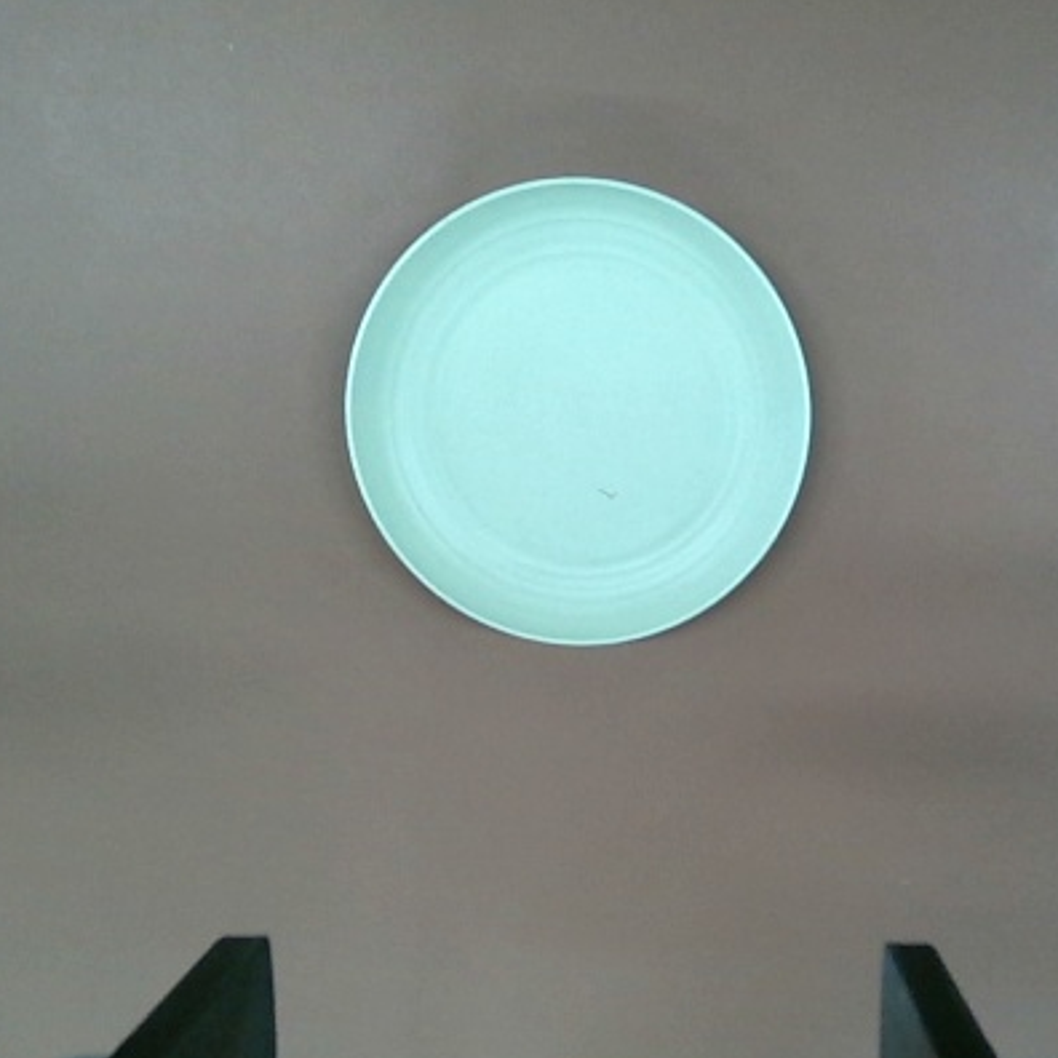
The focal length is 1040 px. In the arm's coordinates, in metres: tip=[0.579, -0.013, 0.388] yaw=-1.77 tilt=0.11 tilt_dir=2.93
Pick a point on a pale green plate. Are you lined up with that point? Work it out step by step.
Pale green plate: pixel (581, 386)
Where the gripper would land: (628, 536)
Offset right in the picture ≈ -0.022 m
Offset up in the picture ≈ 0.077 m
Picture right, in the arm's axes = (cos(yaw), sin(yaw)) = (cos(-1.77), sin(-1.77)) = (-0.198, -0.980)
Picture up, in the arm's axes = (-sin(yaw), cos(yaw)) = (0.980, -0.198)
Move = offset right · picture right + offset up · picture up = -0.022 · (-0.198, -0.980) + 0.077 · (0.980, -0.198) = (0.080, 0.006) m
Goal = tip + move = (0.579, -0.013) + (0.080, 0.006) = (0.659, -0.007) m
Distance to move = √(0.080² + 0.006²) = 0.080 m
Lined up (within 0.02 m)? 0.080 ≥ 0.02, so no
